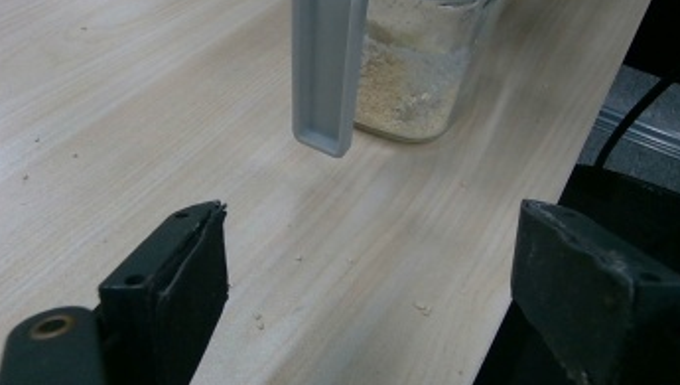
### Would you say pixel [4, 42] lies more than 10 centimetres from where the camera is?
yes

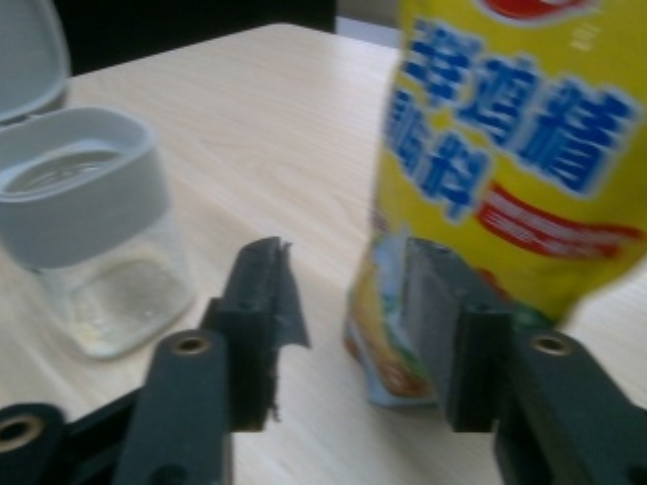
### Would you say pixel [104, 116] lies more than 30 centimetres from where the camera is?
no

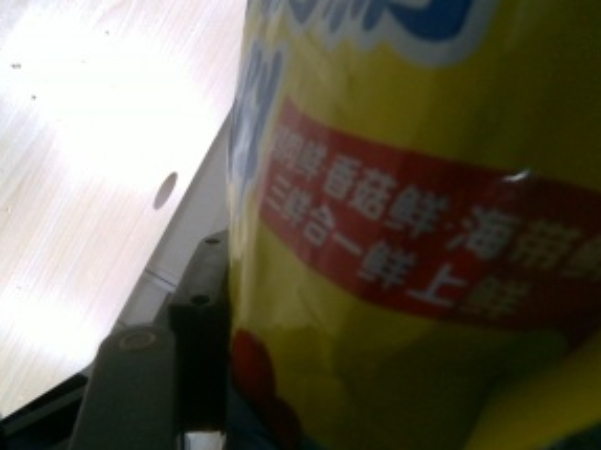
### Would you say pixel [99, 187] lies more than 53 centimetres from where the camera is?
no

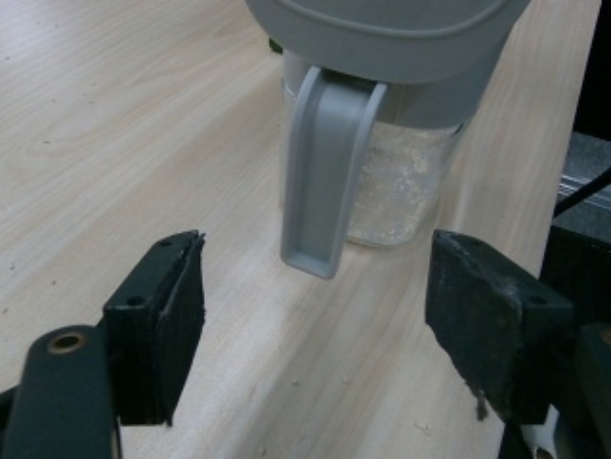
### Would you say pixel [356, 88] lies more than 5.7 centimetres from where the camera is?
yes

